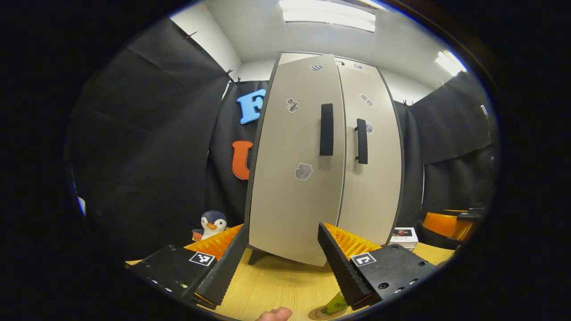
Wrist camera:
Q: How much extra distance from the camera does pixel (242, 87) have compared with pixel (190, 87)? (Unit: inches)
A: 17.7 inches.
Q: How much extra distance from the camera does pixel (194, 122) have compared with pixel (179, 147)? (Unit: inches)
A: 3.9 inches.
Q: How much extra distance from the camera does pixel (206, 156) have compared with pixel (189, 147)? (Unit: inches)
A: 6.1 inches.
